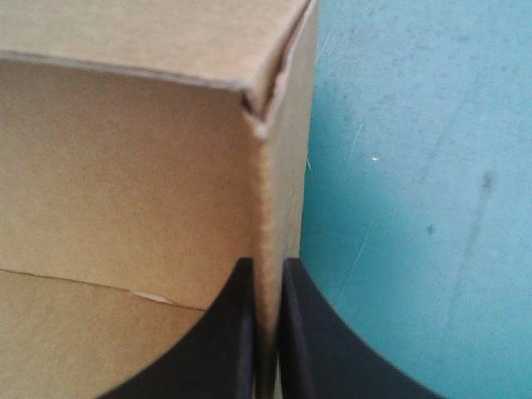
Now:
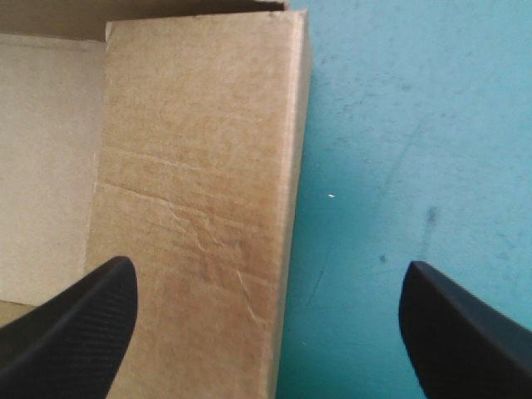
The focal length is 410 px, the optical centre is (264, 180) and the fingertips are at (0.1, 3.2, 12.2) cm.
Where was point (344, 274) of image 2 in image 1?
[385, 247]
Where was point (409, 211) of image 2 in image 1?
[462, 176]
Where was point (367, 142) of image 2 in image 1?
[417, 99]
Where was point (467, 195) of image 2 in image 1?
[529, 158]
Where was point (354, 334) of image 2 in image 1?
[394, 314]
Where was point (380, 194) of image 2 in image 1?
[429, 156]
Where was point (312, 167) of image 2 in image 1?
[356, 129]
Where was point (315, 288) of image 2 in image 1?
[351, 262]
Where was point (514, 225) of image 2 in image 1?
out of view
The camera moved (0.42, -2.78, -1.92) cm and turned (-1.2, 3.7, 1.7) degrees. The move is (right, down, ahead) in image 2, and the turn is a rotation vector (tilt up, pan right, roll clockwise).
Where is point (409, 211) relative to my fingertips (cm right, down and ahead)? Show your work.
In image 1: (462, 176)
Lens distortion: small
With the camera's turn undone = (462, 176) rotated by (1.2, -3.7, -1.7) degrees = (430, 162)
Shift in y = 162 - 211 = -49 px
Pixels from centre = 162 - 180 = -18 px
Depth = (focal length × move down - pixels from centre × move ahead) / shift = (410 × (-2.78) - (-18) × (-1.92)) / (-49) = (-1139.8 - 34.56) / (-49) = -1174.36 / (-49) = 24.0 cm
Right of the camera = (x - centre x) × depth / focal length = (409 - 264) × 24.0 / 410 = 8.5 cm
Down from the camera = (y - centre y) × depth / focal length = (211 - 180) × 24.0 / 410 = 1.8 cm
From the fingertips = (right, down, depth) - fingertips = (8.5, 1.8, 24.0) - (0.1, 3.2, 12.2) = (8.4, -1.4, 11.8) cm
Is that point where the fingertips would close? no
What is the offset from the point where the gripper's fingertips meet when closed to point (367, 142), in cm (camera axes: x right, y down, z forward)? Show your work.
In image 1: (417, 99)
Lens distortion: small
With the camera's turn undone = (417, 99) rotated by (1.2, -3.7, -1.7) degrees = (386, 88)
Shift in y = 88 - 142 = -54 px
Pixels from centre = 88 - 180 = -92 px
Depth = (focal length × move down - pixels from centre × move ahead) / shift = (410 × (-2.78) - (-92) × (-1.92)) / (-54) = (-1139.8 - 176.64) / (-54) = -1316.44 / (-54) = 24.4 cm
Right of the camera = (x - centre x) × depth / focal length = (367 - 264) × 24.4 / 410 = 6.1 cm
Down from the camera = (y - centre y) × depth / focal length = (142 - 180) × 24.4 / 410 = -2.3 cm
From the fingertips = (right, down, depth) - fingertips = (6.1, -2.3, 24.4) - (0.1, 3.2, 12.2) = (6.0, -5.5, 12.2) cm
Is that point where the fingertips would close? no
